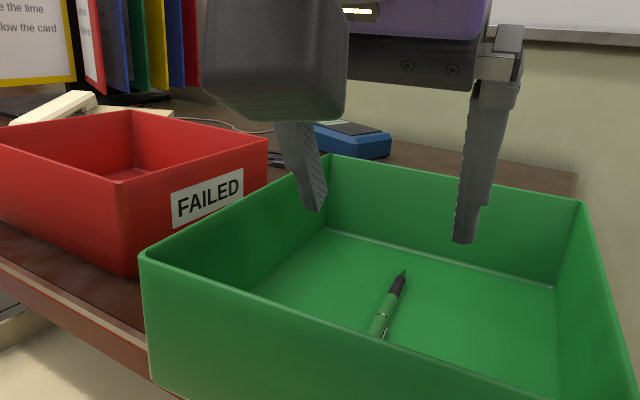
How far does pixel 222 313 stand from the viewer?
0.22 metres

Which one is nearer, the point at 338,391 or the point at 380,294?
the point at 338,391

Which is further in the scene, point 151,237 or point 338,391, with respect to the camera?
point 151,237

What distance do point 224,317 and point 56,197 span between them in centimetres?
25.8

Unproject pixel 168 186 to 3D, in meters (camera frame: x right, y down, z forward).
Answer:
(-0.133, -0.012, 0.382)

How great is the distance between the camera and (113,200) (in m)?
0.35

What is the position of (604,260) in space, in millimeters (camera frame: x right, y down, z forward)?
(527, 112, 807)

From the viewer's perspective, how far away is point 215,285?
0.22m

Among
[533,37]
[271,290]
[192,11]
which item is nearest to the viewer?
[271,290]

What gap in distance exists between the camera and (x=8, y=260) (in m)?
0.39

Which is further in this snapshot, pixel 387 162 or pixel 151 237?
pixel 387 162

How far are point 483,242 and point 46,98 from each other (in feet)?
3.46

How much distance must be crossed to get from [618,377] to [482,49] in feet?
0.48

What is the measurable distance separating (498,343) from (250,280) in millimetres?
196

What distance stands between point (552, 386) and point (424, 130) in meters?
0.68

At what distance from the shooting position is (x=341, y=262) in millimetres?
417

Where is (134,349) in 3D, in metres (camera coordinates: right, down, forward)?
(-0.130, 0.105, 0.306)

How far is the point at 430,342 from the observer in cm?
31.7

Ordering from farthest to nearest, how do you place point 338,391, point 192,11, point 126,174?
point 192,11
point 126,174
point 338,391

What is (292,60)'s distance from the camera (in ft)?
0.25

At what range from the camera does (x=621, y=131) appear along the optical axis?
0.74 metres

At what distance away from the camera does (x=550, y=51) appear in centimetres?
75.4

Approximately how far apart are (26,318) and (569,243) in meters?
0.51
